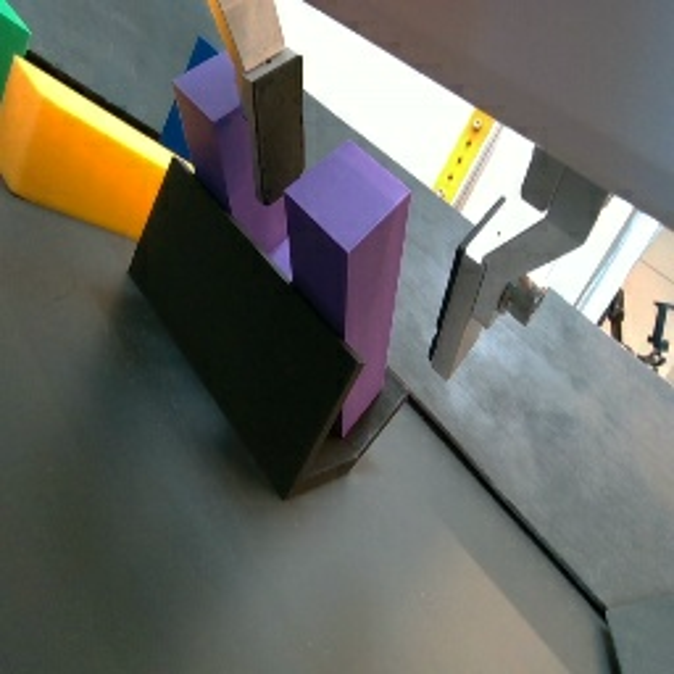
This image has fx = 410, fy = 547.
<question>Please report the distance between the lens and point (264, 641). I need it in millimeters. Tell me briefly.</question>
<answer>Point (264, 641) has a depth from the camera of 105 mm.</answer>
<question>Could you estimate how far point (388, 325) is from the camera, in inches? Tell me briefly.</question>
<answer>Point (388, 325) appears at a camera distance of 7 in.</answer>
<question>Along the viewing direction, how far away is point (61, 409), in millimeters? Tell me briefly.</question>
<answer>Measured from the camera, point (61, 409) is 116 mm away.</answer>
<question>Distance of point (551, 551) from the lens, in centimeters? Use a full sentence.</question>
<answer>The estimated depth of point (551, 551) from the camera is 31 cm.</answer>
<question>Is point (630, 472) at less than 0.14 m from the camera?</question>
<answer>nope</answer>
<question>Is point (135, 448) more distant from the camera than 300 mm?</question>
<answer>nope</answer>
